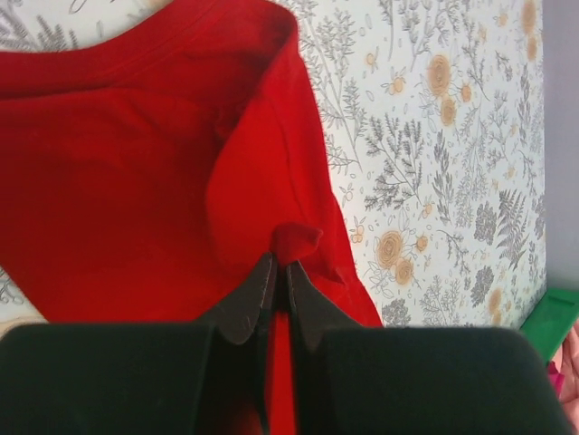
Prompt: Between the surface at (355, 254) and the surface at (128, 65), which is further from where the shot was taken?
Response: the surface at (355, 254)

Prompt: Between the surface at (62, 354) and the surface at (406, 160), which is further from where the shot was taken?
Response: the surface at (406, 160)

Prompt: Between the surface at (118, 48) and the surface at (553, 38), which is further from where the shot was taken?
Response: the surface at (553, 38)

